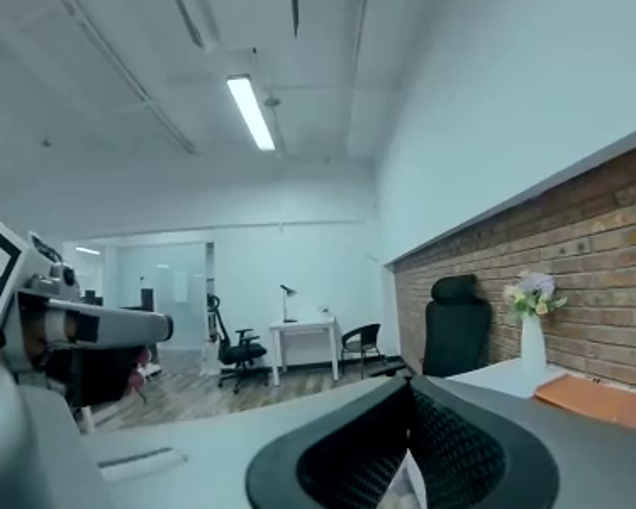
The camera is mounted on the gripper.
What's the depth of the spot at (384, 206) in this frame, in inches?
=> 125.7 inches
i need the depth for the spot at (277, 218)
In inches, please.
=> 152.4 inches
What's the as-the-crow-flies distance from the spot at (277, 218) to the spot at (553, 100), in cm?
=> 363.5 centimetres
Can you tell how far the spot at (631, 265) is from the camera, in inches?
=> 13.2 inches
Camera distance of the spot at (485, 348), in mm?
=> 1139 millimetres
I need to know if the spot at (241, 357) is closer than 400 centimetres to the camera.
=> yes
